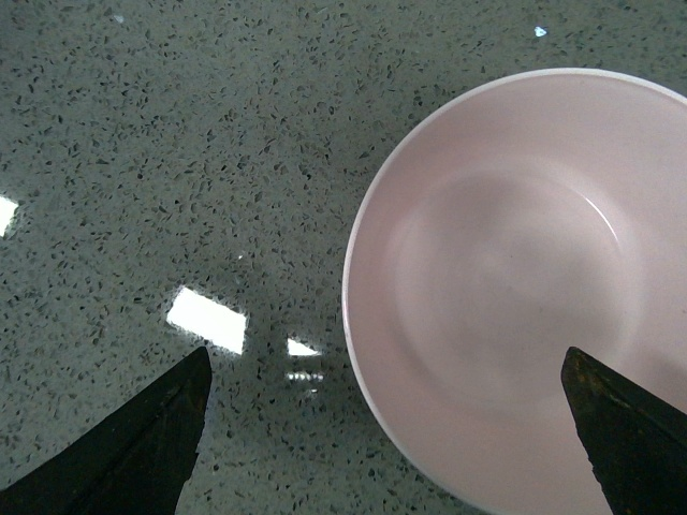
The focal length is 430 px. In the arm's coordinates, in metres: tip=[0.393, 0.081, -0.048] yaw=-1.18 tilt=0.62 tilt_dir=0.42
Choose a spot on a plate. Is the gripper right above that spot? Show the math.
Plate: pixel (519, 236)
Where the gripper would land: (376, 356)
Error right in the picture ≈ 0.051 m
Error up in the picture ≈ 0.037 m
Picture right, in the arm's axes = (cos(yaw), sin(yaw)) = (cos(-1.18), sin(-1.18)) = (0.381, -0.925)
Picture up, in the arm's axes = (-sin(yaw), cos(yaw)) = (0.925, 0.381)
Move = error right · picture right + error up · picture up = 0.051 · (0.381, -0.925) + 0.037 · (0.925, 0.381) = (0.054, -0.033) m
Target = tip + move = (0.393, 0.081) + (0.054, -0.033) = (0.447, 0.048) m
Distance to move = √(0.054² + (-0.033)²) = 0.063 m
Lined up (within 0.02 m)? 0.063 ≥ 0.02, so no
